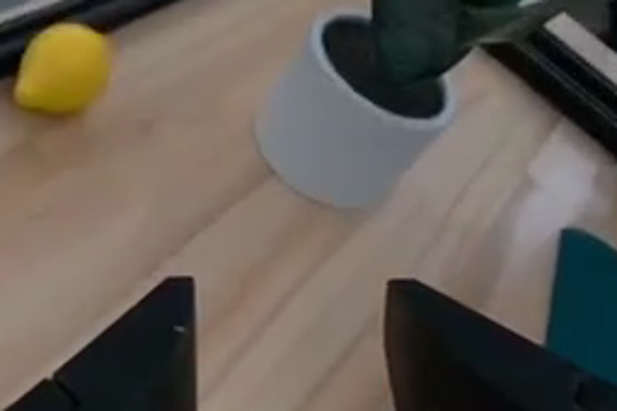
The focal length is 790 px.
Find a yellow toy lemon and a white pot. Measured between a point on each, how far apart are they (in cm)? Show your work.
Yellow toy lemon: pixel (64, 68), depth ≈ 39.2 cm
White pot: pixel (339, 143), depth ≈ 42.5 cm
Offset in the image plane ≈ 14.7 cm
Depth offset = 42.5 − 39.2 = 3.3 cm
Distance = √(offset in the image plane² + depth offset²) = √(14.7² + 3.3²) = 15.1 cm
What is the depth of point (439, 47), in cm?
38.9
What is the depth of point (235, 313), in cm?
38.0
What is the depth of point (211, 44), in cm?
51.1
